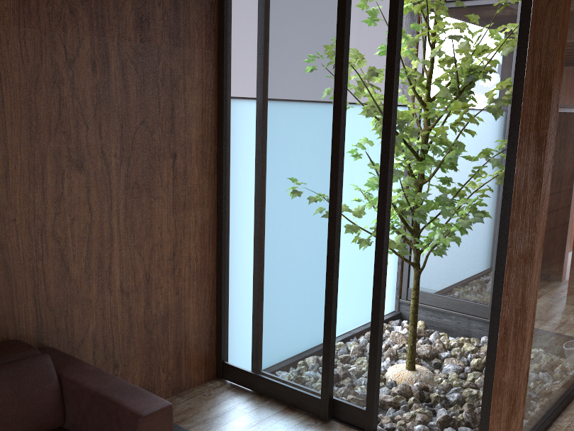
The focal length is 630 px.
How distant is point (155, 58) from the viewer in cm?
290

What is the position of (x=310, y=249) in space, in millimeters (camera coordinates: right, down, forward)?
(109, 160, 2978)

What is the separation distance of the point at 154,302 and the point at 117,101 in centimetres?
98

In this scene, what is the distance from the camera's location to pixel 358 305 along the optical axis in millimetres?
2895

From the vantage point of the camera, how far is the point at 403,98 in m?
3.65

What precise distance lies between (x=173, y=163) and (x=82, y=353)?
981 millimetres

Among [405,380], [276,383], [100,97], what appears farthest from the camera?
[405,380]

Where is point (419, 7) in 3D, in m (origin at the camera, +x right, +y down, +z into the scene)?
(0.72, -1.13, 3.47)

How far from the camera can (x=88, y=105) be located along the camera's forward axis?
267 centimetres

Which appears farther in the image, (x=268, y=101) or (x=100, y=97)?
(x=268, y=101)

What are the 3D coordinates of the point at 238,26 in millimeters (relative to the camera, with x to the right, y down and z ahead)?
(-237, -922, 3112)

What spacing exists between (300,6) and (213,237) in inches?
49.0

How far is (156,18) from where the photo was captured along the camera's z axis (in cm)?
288

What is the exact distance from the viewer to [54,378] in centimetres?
233

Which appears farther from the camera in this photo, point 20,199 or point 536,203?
point 20,199

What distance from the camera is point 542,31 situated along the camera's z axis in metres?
2.19

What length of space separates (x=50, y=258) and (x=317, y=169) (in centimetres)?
122

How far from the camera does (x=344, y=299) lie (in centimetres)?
294

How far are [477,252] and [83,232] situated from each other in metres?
2.99

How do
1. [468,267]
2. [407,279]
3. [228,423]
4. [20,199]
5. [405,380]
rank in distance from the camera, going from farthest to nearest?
[407,279]
[468,267]
[405,380]
[228,423]
[20,199]

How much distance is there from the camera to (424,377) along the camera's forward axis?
383 cm

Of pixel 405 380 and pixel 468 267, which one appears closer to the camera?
pixel 405 380

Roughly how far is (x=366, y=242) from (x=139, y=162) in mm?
1102
